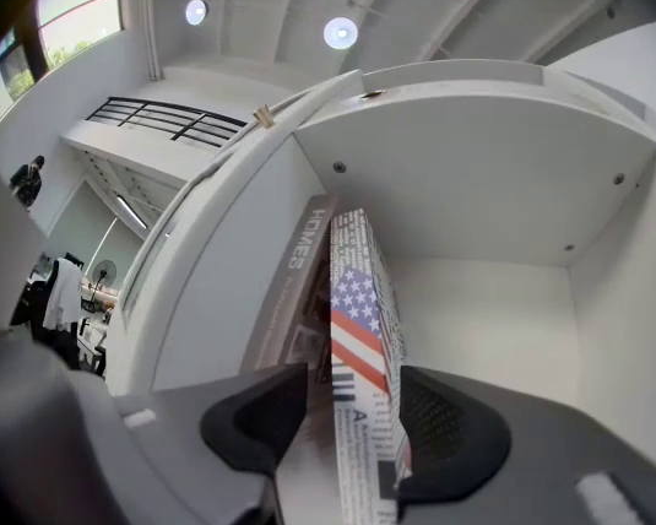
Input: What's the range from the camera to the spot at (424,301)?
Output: 0.265 metres
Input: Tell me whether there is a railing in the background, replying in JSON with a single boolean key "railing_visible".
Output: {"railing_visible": true}
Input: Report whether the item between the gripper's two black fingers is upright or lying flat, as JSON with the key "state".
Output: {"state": "upright"}
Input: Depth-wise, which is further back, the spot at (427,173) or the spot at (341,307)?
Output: the spot at (427,173)
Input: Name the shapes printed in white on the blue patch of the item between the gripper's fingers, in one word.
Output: stars
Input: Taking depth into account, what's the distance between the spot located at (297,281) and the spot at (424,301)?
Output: 0.213 metres
